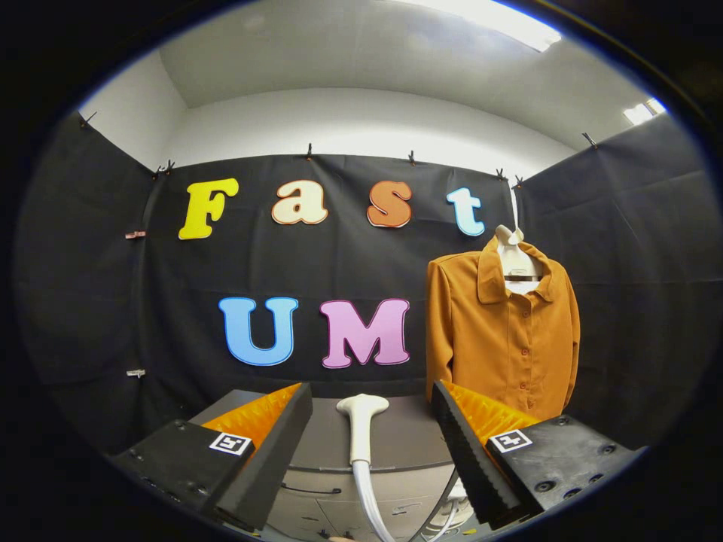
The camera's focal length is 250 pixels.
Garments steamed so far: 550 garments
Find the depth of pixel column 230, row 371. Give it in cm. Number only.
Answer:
81.9
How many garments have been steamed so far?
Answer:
550 garments
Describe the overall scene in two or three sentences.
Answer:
A wide fisheye view shows a work area enclosed by black curtains, with colourful letters fixed to the back one. A button-up shirt hangs on the right, and a white handheld device with a hose stands in the middle in front of a dark-topped cabinet. The two jaws of a gripper reach in from the bottom of the view.
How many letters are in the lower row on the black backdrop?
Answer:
Two
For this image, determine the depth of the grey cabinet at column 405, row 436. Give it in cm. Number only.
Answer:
35.3
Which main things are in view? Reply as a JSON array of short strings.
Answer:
["colourful letters", "black curtain", "shirt on a hanger", "white handheld device with a hose", "cabinet", "gripper jaws", "clips", "ceiling light"]
